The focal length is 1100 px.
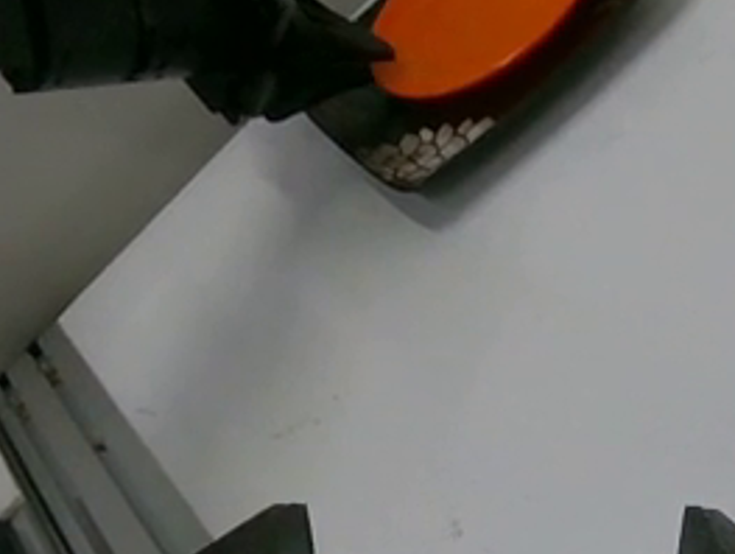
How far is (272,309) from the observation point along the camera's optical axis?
0.612 m

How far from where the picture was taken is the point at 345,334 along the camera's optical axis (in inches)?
22.09

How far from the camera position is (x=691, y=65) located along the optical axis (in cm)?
53.3

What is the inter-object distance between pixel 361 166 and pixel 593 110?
0.490 feet

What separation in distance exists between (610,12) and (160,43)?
22.2 cm

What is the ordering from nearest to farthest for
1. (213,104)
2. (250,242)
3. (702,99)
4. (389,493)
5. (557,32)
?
(389,493)
(702,99)
(557,32)
(213,104)
(250,242)

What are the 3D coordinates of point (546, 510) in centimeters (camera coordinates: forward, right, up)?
(41.7, 6.9, -9.1)

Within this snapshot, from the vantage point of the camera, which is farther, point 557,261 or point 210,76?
point 210,76

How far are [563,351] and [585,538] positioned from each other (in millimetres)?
93

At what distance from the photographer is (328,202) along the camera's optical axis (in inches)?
25.37

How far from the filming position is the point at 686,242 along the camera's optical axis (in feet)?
1.515

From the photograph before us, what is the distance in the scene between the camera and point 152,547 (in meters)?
0.553

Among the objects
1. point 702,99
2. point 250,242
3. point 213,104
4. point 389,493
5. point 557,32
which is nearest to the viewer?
point 389,493

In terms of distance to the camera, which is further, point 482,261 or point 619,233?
point 482,261

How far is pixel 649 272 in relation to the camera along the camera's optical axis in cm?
46.2

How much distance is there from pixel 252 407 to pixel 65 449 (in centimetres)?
14.8

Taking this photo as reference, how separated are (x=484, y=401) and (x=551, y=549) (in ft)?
0.287

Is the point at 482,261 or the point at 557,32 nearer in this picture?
the point at 482,261

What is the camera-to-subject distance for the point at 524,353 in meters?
0.477

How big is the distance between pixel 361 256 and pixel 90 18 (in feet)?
0.561

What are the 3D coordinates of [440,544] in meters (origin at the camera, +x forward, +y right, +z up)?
(0.438, 0.029, -0.108)

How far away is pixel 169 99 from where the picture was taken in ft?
2.602

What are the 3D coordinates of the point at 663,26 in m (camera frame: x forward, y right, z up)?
(0.565, 0.153, 0.129)
